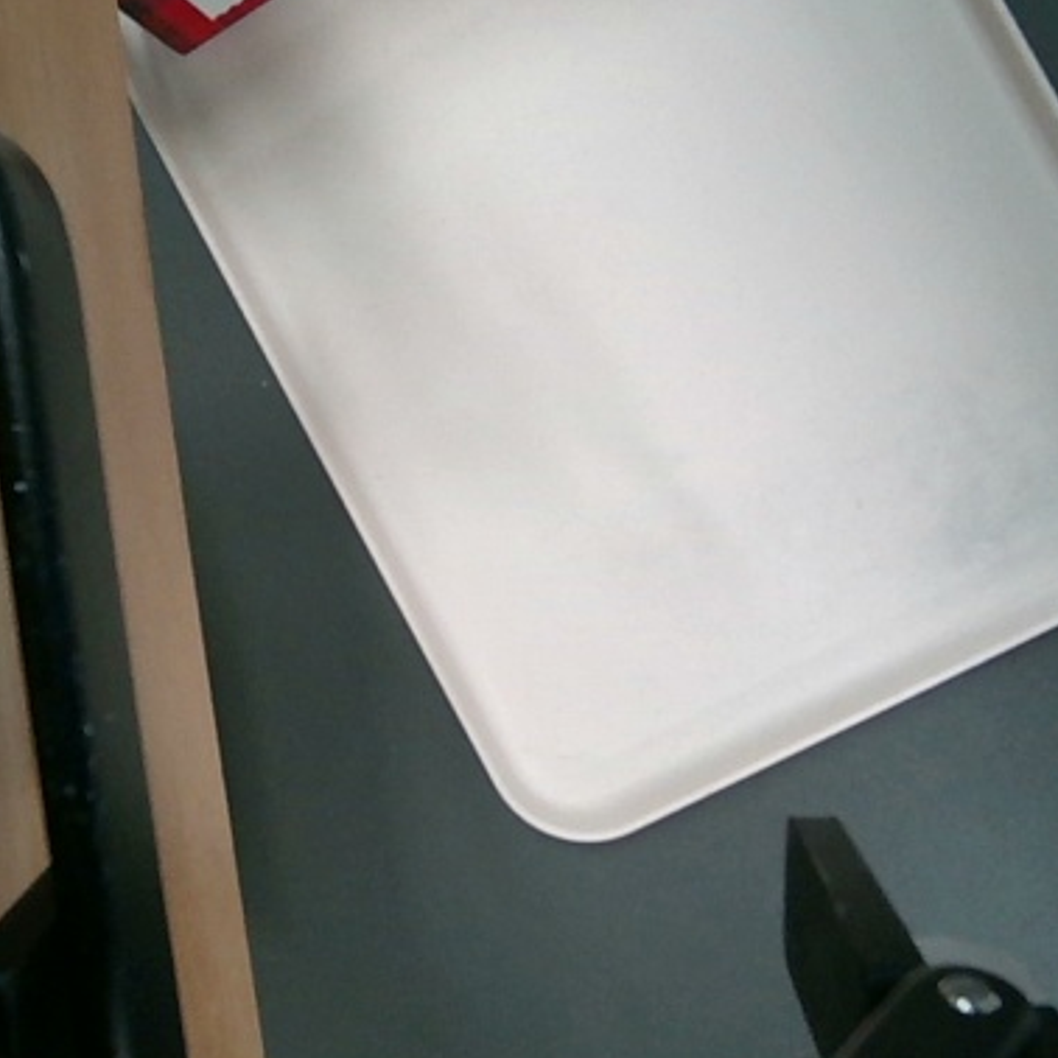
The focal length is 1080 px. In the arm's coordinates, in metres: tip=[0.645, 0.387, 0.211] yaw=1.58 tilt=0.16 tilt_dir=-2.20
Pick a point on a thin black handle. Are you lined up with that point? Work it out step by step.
Thin black handle: at (40, 496)
Where the gripper would land: (582, 594)
Gap right in the picture: about -0.037 m
Gap up in the picture: about 0.052 m
Picture right, in the arm's axes = (cos(yaw), sin(yaw)) = (cos(1.58), sin(1.58)) = (-0.009, 1.000)
Picture up, in the arm's axes = (-sin(yaw), cos(yaw)) = (-1.000, -0.009)
Move = gap right * picture right + gap up * picture up = -0.037 * (-0.009, 1.000) + 0.052 * (-1.000, -0.009) = (-0.052, -0.037) m
New position = tip + move = (0.645, 0.387) + (-0.052, -0.037) = (0.593, 0.350) m
Length of the move = sqrt((-0.052)^2 + (-0.037)^2) = 0.064 m
Lined up (within 0.02 m)? 0.064 >= 0.02, so no
